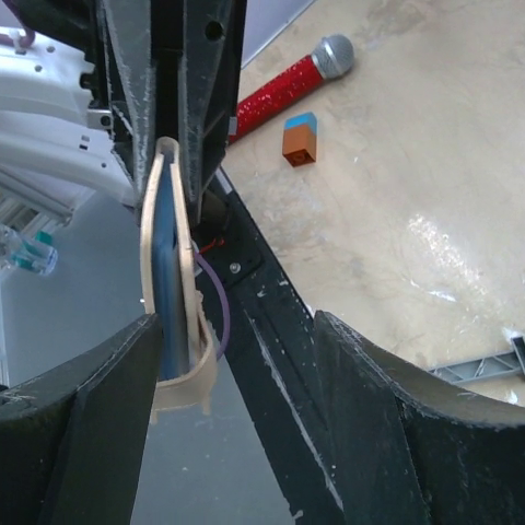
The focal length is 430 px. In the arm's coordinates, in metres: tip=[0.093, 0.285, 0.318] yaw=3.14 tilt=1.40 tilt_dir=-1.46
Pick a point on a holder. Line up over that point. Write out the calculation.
Holder: at (166, 273)
Going straight down, the gripper lands at: (421, 425)
Error right in the picture ≈ -0.009 m
Error up in the picture ≈ 0.010 m
Picture right, in the arm's axes = (cos(yaw), sin(yaw)) = (cos(3.14), sin(3.14)) = (-1.000, 0.002)
Picture up, in the arm's axes = (-sin(yaw), cos(yaw)) = (-0.002, -1.000)
Move = error right · picture right + error up · picture up = -0.009 · (-1.000, 0.002) + 0.010 · (-0.002, -1.000) = (0.009, -0.010) m
Target = tip + move = (0.093, 0.285) + (0.009, -0.010) = (0.102, 0.275) m
Distance to move = √(0.009² + (-0.010)²) = 0.013 m
Lined up already (within 0.02 m)? 0.013 < 0.02, so yes
